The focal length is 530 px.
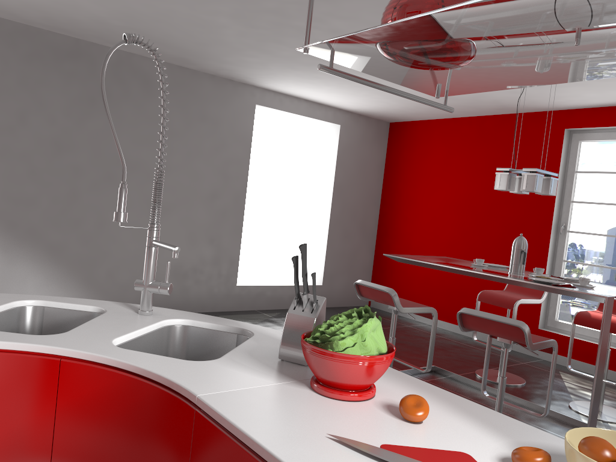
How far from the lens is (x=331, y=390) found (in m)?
1.22

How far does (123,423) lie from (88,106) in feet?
14.2

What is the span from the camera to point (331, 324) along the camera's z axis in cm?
130

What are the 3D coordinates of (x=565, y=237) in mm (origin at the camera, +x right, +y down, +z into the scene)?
(2685, 72, 5557)

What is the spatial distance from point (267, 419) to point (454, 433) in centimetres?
38

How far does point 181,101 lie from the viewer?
18.2 feet

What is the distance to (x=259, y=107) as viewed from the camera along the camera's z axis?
627 cm

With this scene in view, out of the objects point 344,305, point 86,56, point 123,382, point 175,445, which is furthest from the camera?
point 344,305

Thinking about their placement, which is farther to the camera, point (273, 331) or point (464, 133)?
point (464, 133)

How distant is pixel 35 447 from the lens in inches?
54.3

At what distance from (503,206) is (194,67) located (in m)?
3.70

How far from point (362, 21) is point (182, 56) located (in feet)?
7.14

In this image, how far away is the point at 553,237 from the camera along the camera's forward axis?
560cm

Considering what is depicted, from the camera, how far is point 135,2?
3.75 metres

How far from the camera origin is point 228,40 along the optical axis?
14.5 feet

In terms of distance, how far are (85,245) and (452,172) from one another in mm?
4269

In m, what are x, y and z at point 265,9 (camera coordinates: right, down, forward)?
(-0.29, -1.50, 3.61)

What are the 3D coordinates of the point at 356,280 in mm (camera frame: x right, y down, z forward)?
(671, 679, 7388)

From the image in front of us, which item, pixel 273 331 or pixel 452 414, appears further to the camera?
pixel 273 331

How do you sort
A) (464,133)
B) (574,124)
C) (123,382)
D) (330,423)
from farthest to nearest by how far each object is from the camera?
(464,133) → (574,124) → (123,382) → (330,423)

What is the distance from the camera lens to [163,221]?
5568 millimetres

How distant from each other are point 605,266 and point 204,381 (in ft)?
16.8

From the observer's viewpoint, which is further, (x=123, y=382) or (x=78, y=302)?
(x=78, y=302)
